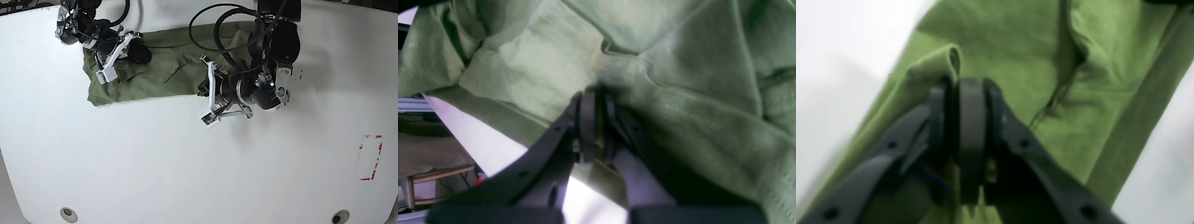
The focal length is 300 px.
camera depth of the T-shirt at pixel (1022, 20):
176 millimeters.
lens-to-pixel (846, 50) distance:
159 millimeters.
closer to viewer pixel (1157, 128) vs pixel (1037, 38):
Pixel (1037, 38).
